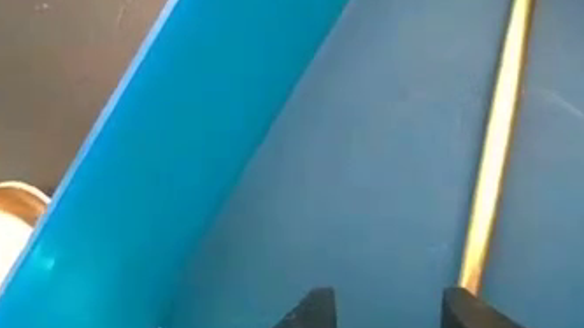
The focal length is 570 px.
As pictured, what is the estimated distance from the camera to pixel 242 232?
16.1cm

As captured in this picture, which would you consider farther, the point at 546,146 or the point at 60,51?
the point at 60,51

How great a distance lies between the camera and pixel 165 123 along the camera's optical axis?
115mm

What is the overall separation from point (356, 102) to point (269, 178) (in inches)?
1.25

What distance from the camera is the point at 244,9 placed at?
117 mm

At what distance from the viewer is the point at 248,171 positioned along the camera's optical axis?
162 mm

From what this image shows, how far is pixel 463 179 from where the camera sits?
14.9cm

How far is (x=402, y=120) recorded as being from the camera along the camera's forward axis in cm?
15.4

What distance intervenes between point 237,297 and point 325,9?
0.081 m

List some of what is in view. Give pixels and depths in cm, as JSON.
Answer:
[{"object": "slim gold spoon", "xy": [483, 204], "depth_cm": 14.7}]

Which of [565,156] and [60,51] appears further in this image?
[60,51]

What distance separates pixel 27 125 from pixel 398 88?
0.361 ft

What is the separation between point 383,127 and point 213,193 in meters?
0.049

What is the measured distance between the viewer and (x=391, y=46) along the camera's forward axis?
15.6cm

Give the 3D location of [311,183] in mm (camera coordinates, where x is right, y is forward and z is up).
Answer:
(6, 158, -6)

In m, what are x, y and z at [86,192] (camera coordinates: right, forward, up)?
(-0.036, 0.105, -0.005)

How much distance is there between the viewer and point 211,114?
0.130m
